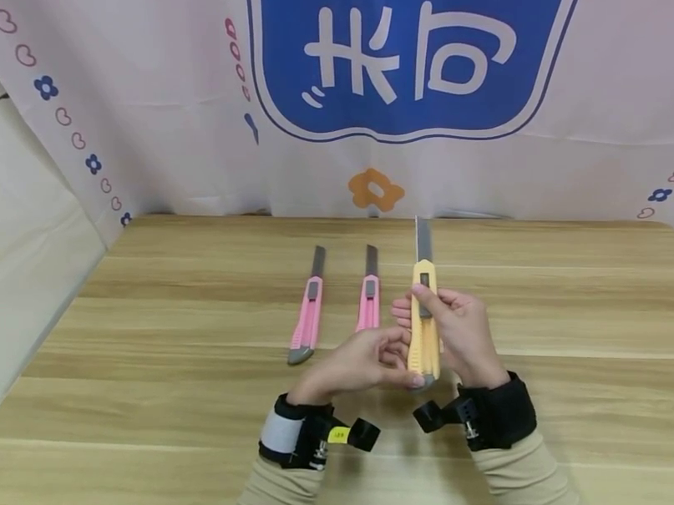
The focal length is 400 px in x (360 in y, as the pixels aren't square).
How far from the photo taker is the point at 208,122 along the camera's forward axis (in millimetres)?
621

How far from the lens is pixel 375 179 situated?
0.674 metres

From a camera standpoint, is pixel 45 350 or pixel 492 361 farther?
pixel 45 350

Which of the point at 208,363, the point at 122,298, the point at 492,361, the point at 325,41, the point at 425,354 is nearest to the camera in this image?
the point at 492,361

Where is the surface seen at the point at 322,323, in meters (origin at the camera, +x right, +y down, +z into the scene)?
(-0.020, 0.113, 0.579)

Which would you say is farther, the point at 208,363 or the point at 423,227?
the point at 208,363

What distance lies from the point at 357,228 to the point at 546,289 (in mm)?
330

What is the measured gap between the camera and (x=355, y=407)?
50.1cm

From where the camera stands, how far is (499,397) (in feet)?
1.183

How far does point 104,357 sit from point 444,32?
657mm

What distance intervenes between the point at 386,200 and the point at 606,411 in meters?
0.459

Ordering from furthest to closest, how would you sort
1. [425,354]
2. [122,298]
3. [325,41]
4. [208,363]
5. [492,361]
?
[122,298]
[208,363]
[325,41]
[425,354]
[492,361]

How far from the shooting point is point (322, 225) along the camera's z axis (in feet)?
2.427

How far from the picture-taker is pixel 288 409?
38.0 cm

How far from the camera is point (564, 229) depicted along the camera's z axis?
69.6cm

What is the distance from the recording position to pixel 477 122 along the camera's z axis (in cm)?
56.7

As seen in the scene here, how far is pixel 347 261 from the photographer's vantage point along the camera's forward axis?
0.667 m

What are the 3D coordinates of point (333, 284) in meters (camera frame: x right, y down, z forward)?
(-0.005, 0.056, 0.633)

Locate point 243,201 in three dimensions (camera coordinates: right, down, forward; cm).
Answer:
(-17.2, -10.6, 75.9)

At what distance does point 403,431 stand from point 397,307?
0.550 ft

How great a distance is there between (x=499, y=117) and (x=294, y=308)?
43.0cm

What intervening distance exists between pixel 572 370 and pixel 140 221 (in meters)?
0.763

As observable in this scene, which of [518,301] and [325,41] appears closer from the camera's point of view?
[325,41]
